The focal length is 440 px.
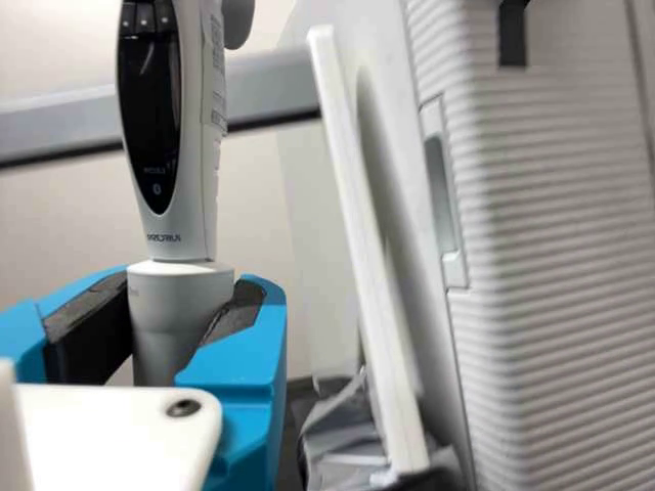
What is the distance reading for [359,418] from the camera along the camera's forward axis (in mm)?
313

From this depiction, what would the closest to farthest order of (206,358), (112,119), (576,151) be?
(206,358) → (576,151) → (112,119)

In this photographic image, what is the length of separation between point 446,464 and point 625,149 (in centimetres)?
20.3

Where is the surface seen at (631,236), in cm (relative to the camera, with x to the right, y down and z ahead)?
(17.1, -0.5, 25.4)

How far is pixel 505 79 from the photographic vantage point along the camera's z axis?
0.240 metres

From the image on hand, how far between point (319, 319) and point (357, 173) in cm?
28.5

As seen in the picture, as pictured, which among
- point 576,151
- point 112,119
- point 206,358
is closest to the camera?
point 206,358

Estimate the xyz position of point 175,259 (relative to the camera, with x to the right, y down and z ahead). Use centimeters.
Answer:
(-3.8, 0.3, 11.3)

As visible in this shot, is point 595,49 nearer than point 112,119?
Yes

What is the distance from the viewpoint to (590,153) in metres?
0.249

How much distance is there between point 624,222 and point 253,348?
24.7 centimetres

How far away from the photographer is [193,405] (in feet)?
0.221

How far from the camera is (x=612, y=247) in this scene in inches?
9.93

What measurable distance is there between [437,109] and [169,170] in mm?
182

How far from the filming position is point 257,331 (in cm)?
9.5

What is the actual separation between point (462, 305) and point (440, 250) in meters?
0.035

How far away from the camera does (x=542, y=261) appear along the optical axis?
246 mm

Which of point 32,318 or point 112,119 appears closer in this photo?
point 32,318

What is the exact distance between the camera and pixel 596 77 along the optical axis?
250mm

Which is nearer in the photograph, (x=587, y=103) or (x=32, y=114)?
(x=587, y=103)

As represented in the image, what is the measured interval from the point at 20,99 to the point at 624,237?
0.381 metres

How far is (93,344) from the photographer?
99 mm

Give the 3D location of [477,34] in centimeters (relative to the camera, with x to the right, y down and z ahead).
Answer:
(7.9, -11.2, 23.7)
